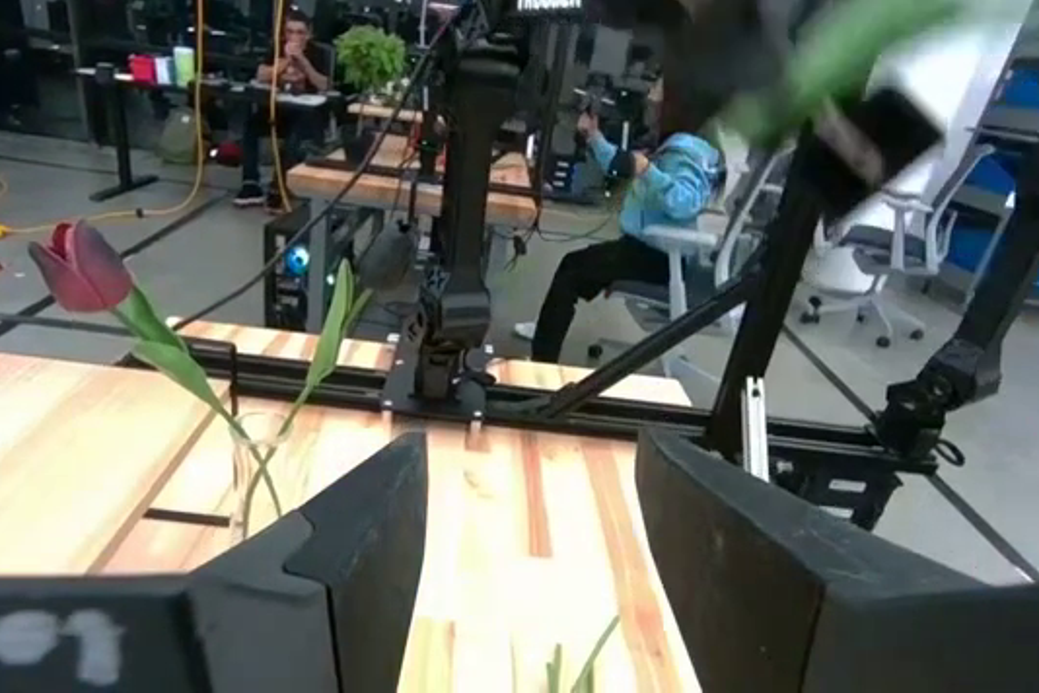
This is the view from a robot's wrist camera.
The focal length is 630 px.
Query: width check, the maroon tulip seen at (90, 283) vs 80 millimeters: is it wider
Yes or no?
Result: No
